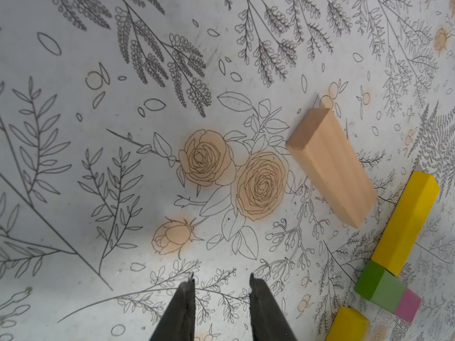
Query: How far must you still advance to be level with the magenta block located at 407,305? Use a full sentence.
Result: The approach-axis offset between the TCP and the magenta block located at 407,305 is 9.5 cm.
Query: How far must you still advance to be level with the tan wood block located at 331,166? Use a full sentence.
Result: The approach-axis offset between the TCP and the tan wood block located at 331,166 is 6.5 cm.
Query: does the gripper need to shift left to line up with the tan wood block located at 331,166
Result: no
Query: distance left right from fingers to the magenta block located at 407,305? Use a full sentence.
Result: To be in line with the magenta block located at 407,305, the fingertips should slide 20.3 cm to the right.
